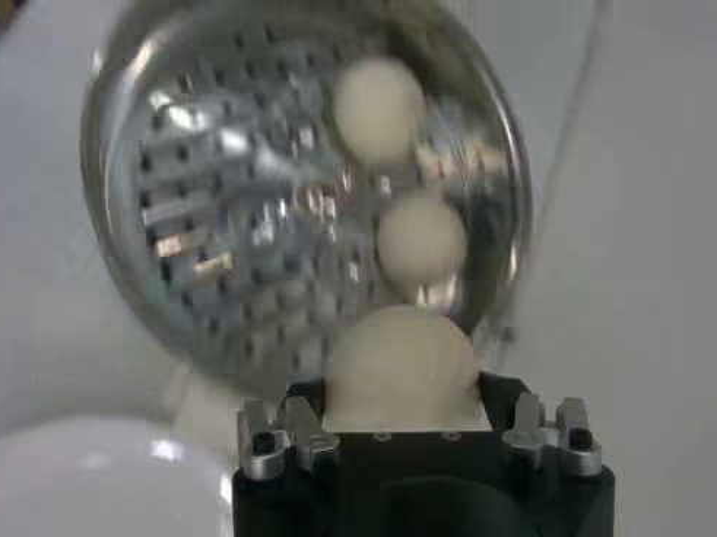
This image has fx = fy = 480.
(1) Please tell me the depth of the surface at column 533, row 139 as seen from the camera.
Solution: 65.7 centimetres.
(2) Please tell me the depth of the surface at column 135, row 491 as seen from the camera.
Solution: 42.1 centimetres.
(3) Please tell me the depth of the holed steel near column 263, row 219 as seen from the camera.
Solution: 35.4 centimetres.
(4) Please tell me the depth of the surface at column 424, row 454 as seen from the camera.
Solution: 15.1 centimetres.
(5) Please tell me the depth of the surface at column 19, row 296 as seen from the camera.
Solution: 41.2 centimetres.
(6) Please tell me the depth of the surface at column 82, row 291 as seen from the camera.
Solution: 42.9 centimetres.
